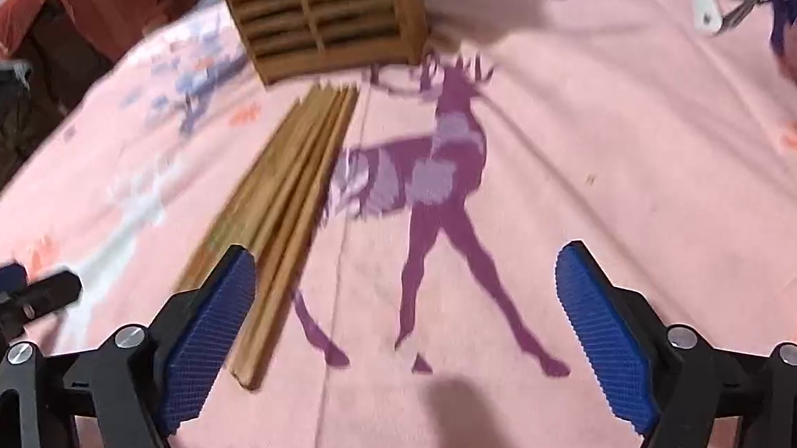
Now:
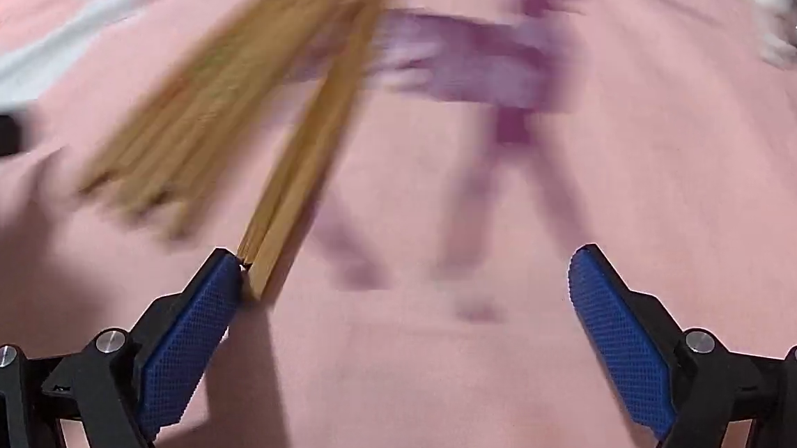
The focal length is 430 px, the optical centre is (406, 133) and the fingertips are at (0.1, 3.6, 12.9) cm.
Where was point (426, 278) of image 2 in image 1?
[378, 350]
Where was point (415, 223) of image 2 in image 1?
[364, 313]
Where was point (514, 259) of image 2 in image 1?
[449, 322]
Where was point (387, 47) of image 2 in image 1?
[332, 190]
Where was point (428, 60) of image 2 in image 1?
[363, 188]
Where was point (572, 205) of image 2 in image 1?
[494, 268]
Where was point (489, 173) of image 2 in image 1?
[418, 262]
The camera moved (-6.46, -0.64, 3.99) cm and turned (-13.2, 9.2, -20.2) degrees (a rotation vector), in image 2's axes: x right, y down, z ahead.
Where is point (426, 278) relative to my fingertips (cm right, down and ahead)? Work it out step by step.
Match in image 1: (378, 350)
Lens distortion: too large to triangulate
Depth ≈ 12.1 cm
Right of the camera = (x - centre x) × depth / focal length = (426 - 406) × 12.1 / 430 = 0.6 cm
Down from the camera = (y - centre y) × depth / focal length = (278 - 133) × 12.1 / 430 = 4.1 cm
From the fingertips = (right, down, depth) - fingertips = (0.6, 4.1, 12.1) - (0.1, 3.6, 12.9) = (0.5, 0.5, -0.8) cm
Between the fingers? yes
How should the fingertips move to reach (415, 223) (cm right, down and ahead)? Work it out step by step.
Match in image 1: (364, 313)
Lens distortion: small
Without the rotation = (364, 313) rotated by (13.2, -9.2, 20.2) degrees = (256, 175)
Disparity in x = 256 - 415 = -159 px
Pixels from centre = 256 - 406 = -150 px
Depth = (focal length × move right - pixels from centre × move ahead) / disparity = (430 × (-6.46) - (-150) × 3.99) / (-159) = (-2777.8 - (-598.5)) / (-159) = -2179.3 / (-159) = 13.7 cm
Right of the camera = (x - centre x) × depth / focal length = (415 - 406) × 13.7 / 430 = 0.3 cm
Down from the camera = (y - centre y) × depth / focal length = (223 - 133) × 13.7 / 430 = 2.9 cm
From the fingertips = (right, down, depth) - fingertips = (0.3, 2.9, 13.7) - (0.1, 3.6, 12.9) = (0.2, -0.7, 0.8) cm
Between the fingers? maybe
